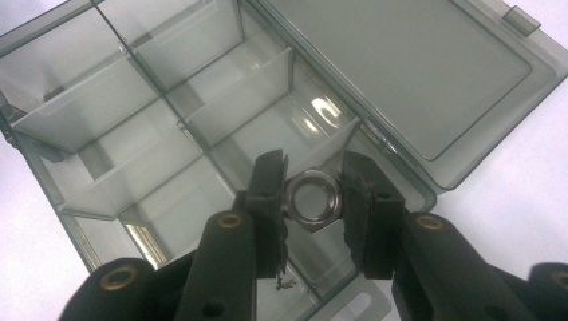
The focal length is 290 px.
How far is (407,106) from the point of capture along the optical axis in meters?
0.175

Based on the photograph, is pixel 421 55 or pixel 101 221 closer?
pixel 101 221

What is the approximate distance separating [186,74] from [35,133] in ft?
0.272

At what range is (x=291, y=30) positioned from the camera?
7.58 inches

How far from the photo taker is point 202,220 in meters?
0.159

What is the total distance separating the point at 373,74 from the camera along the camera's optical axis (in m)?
0.182

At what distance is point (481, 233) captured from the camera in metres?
0.155

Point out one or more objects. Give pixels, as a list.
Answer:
- shiny metal hex nut (311, 202)

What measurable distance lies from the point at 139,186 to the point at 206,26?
94mm

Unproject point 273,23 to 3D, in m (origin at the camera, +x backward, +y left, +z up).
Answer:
(-0.149, 0.005, 0.070)

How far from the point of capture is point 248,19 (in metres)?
0.177

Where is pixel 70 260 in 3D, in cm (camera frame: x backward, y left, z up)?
(-15.6, 11.5, -5.4)

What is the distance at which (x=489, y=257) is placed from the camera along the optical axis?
152 millimetres

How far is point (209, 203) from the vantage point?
0.161 meters

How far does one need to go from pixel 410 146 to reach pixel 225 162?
107 mm

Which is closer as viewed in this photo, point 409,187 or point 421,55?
point 409,187

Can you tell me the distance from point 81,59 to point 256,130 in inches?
4.63
